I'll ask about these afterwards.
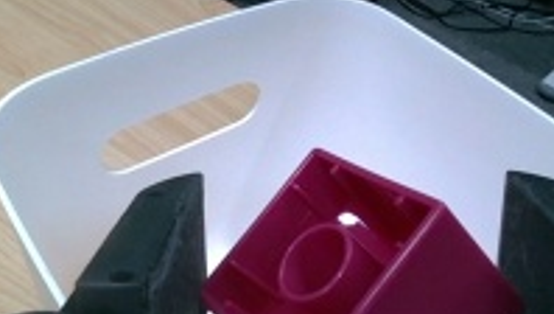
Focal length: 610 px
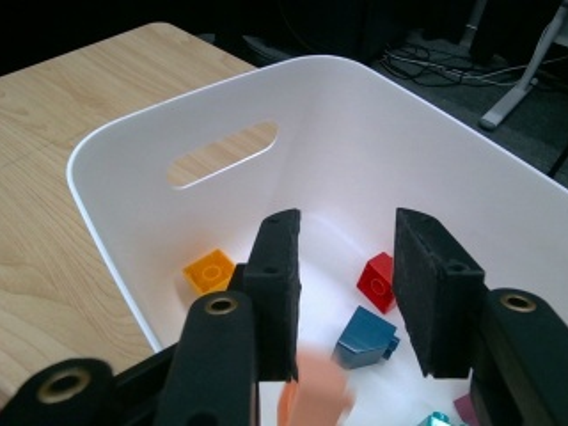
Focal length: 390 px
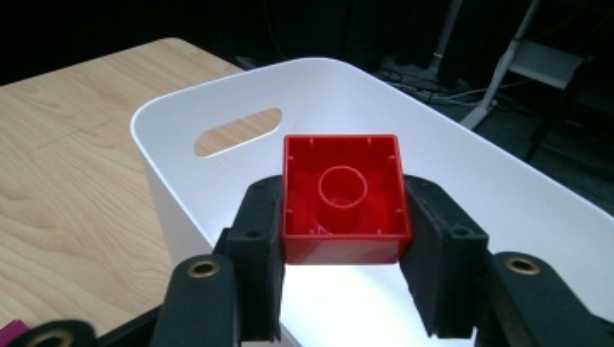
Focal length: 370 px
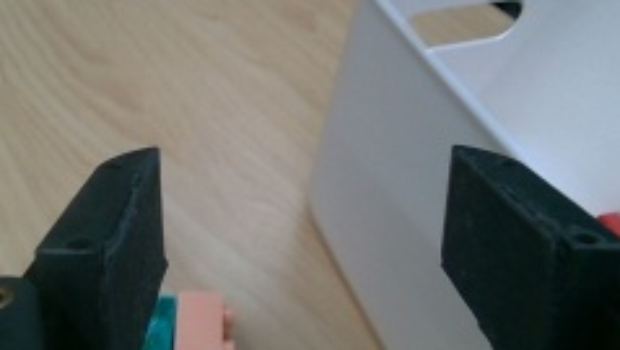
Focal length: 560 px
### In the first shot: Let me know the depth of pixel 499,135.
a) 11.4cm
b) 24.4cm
b) 24.4cm

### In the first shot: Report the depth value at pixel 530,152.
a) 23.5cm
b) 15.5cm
a) 23.5cm

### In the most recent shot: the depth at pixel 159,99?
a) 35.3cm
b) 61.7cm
a) 35.3cm

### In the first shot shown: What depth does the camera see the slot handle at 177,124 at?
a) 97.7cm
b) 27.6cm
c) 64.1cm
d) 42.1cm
d) 42.1cm

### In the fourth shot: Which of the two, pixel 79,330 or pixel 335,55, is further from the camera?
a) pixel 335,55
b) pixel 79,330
a) pixel 335,55

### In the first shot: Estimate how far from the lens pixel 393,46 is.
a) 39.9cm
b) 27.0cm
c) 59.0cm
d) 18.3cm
b) 27.0cm

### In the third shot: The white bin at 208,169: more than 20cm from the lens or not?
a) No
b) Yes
b) Yes

